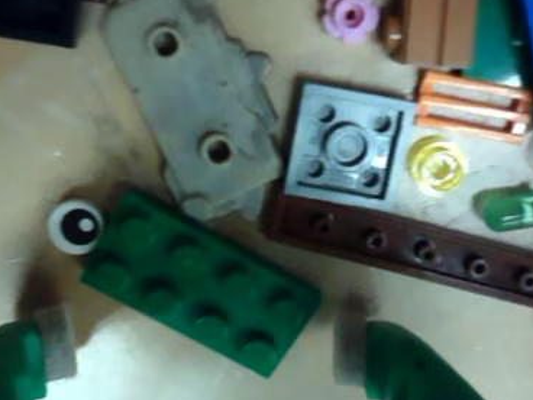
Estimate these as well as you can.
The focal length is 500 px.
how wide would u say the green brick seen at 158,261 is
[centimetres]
1.7 centimeters
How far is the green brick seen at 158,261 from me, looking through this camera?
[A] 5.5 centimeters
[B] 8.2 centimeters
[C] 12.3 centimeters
B
